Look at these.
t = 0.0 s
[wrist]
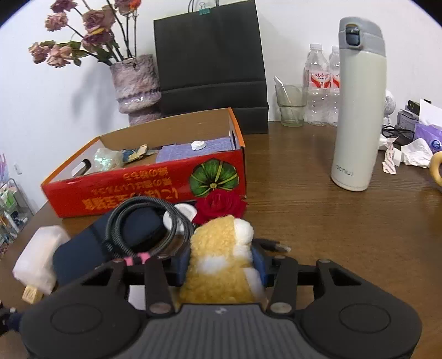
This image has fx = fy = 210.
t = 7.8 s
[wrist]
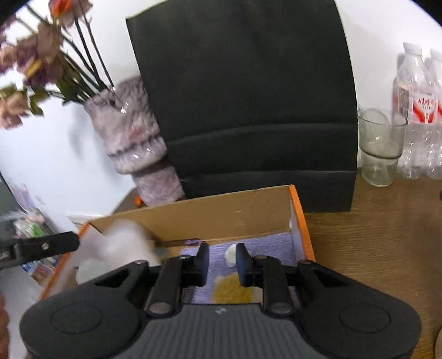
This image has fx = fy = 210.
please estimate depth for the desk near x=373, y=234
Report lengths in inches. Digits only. 7.9
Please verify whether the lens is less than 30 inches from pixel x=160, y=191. Yes
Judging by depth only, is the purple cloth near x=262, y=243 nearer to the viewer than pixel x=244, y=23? No
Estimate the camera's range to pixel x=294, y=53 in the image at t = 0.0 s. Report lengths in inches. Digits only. 16.3
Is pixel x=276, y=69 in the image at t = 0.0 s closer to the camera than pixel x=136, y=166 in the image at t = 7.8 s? No
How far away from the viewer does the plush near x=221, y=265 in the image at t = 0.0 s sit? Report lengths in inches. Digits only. 4.3
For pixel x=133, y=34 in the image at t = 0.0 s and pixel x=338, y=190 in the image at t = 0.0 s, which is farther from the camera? pixel x=133, y=34 in the image at t = 0.0 s
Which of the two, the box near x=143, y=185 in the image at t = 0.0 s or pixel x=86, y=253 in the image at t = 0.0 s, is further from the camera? box near x=143, y=185 in the image at t = 0.0 s
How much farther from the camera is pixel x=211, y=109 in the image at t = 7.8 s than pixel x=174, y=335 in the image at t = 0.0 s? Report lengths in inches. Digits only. 7.3
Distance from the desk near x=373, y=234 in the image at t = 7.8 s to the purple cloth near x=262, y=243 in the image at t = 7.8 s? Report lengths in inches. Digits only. 5.6
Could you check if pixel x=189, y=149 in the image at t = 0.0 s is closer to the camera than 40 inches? Yes
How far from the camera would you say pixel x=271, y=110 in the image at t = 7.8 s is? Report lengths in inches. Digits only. 8.1
